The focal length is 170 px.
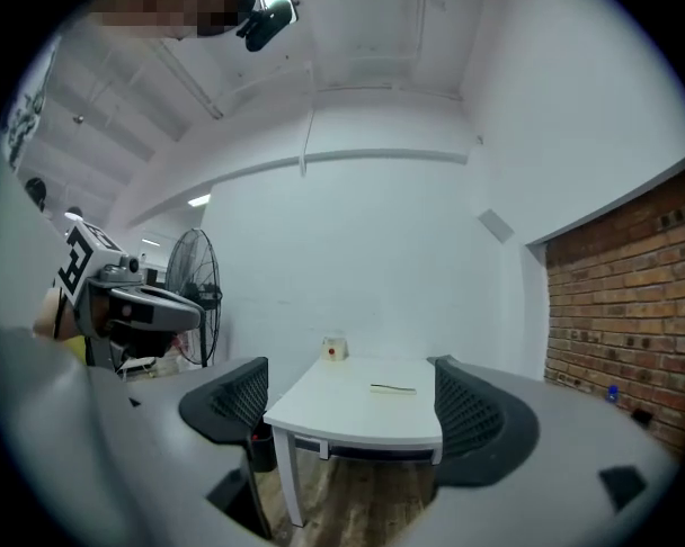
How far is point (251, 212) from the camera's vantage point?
128.6 centimetres

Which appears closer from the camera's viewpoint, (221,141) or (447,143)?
(447,143)

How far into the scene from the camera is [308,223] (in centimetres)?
116.6

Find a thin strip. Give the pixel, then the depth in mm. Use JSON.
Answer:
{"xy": [392, 387], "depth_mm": 556}

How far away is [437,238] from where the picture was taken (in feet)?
3.244

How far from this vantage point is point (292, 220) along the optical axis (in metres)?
1.194

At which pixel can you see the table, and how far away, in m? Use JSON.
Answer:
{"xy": [354, 420], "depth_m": 0.396}

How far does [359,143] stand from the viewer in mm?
1135

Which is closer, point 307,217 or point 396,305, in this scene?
point 396,305

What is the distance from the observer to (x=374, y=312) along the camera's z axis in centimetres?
99.1

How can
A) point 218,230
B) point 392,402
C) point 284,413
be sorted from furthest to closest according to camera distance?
1. point 218,230
2. point 392,402
3. point 284,413

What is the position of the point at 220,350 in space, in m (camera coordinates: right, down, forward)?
(-1.004, 0.631, 1.161)

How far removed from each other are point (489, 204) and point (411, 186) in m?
0.533

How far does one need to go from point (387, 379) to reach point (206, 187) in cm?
237.2

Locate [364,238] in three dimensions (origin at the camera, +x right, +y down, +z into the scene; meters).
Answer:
(0.141, -0.228, 1.074)

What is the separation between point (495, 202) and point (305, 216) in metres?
1.273

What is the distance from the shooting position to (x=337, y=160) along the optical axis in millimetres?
1210

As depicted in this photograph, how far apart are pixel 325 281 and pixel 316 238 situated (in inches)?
12.14

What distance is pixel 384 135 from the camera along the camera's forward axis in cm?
111.4
